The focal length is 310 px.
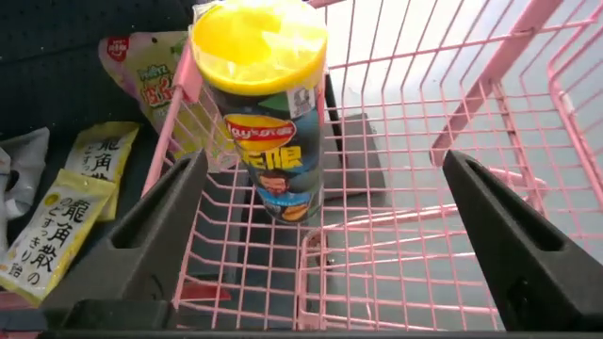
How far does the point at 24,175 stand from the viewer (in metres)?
0.549

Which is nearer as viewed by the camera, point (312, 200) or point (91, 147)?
point (312, 200)

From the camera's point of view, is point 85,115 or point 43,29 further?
point 85,115

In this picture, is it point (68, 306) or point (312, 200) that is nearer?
point (68, 306)

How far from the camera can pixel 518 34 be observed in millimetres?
358

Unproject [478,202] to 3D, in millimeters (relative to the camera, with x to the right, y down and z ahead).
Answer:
(56, 10, 96)

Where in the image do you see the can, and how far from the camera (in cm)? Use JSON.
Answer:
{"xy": [268, 112], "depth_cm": 15.9}

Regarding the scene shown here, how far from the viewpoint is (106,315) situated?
5.9 cm

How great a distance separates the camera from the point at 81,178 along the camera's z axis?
0.519 m

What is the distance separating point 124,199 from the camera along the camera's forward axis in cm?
50.2

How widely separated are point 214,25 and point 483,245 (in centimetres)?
15.0

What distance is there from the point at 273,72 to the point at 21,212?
0.601 meters

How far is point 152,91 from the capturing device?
40.3 cm

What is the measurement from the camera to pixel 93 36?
0.409 meters

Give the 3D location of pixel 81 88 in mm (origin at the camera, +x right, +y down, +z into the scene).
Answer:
(-357, -136, 505)

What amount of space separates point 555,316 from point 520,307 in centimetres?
1.2

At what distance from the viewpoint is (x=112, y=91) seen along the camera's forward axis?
0.511 m

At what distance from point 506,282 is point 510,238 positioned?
0.040 ft
